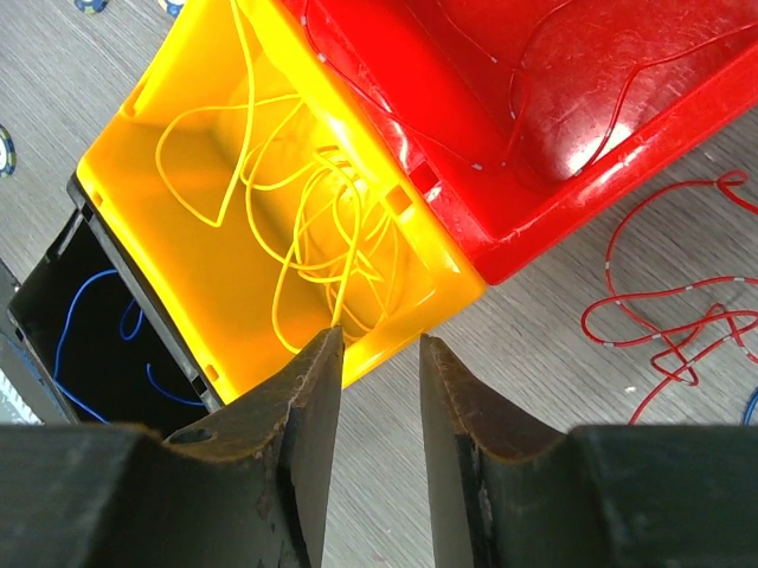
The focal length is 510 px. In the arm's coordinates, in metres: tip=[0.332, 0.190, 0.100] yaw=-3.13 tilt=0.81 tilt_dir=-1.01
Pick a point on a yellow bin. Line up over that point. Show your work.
Yellow bin: pixel (255, 198)
Where the gripper would land: (389, 337)
Error right in the picture ≈ -0.122 m
Error up in the picture ≈ 0.035 m
Picture right, in the arm's axes = (cos(yaw), sin(yaw)) = (cos(-3.13), sin(-3.13)) = (-1.000, -0.012)
Picture up, in the arm's axes = (-sin(yaw), cos(yaw)) = (0.012, -1.000)
Move = error right × picture right + error up × picture up = -0.122 × (-1.000, -0.012) + 0.035 × (0.012, -1.000) = (0.122, -0.034) m
Goal = tip + move = (0.332, 0.190) + (0.122, -0.034) = (0.454, 0.156) m
Distance to move = √(0.122² + (-0.034)²) = 0.127 m
Lined up already (within 0.02 m)? 0.127 ≥ 0.02, so no
